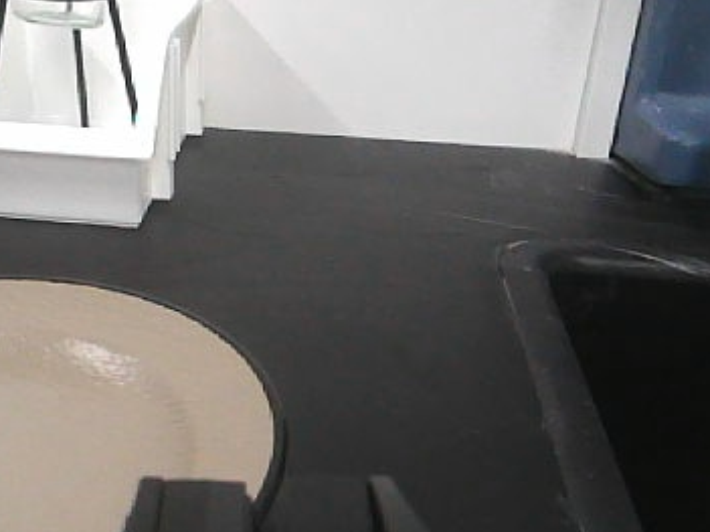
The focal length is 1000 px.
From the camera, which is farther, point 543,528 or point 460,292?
point 460,292

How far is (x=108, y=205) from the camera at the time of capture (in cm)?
61.5

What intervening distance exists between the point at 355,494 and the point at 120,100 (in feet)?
2.251

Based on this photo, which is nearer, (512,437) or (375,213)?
(512,437)

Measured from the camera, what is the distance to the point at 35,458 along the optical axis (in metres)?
0.364

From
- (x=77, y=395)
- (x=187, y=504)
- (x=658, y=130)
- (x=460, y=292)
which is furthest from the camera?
(x=658, y=130)

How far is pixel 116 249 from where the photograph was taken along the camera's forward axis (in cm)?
59.9

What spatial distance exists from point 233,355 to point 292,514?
0.948ft

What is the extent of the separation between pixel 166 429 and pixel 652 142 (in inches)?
18.70

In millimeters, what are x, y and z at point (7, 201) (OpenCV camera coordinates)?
(-217, -41, 614)

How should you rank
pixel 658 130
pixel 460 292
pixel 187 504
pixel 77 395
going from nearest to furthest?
pixel 187 504 → pixel 77 395 → pixel 460 292 → pixel 658 130

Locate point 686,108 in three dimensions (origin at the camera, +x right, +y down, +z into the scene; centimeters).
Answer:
(23.8, -11.4, 75.9)

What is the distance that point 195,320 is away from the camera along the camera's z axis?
41.6 cm

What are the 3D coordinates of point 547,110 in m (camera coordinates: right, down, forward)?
(0.150, -0.122, 0.814)

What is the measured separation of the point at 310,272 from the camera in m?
0.591

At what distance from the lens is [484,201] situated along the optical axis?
71.2 centimetres

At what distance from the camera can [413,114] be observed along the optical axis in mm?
816

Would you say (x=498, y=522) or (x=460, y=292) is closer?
(x=498, y=522)

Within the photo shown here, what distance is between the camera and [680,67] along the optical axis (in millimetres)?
766

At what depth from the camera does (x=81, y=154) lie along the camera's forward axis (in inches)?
22.68

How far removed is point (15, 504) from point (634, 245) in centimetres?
43.8

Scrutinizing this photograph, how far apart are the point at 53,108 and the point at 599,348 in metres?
0.433

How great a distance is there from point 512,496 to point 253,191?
13.47 inches
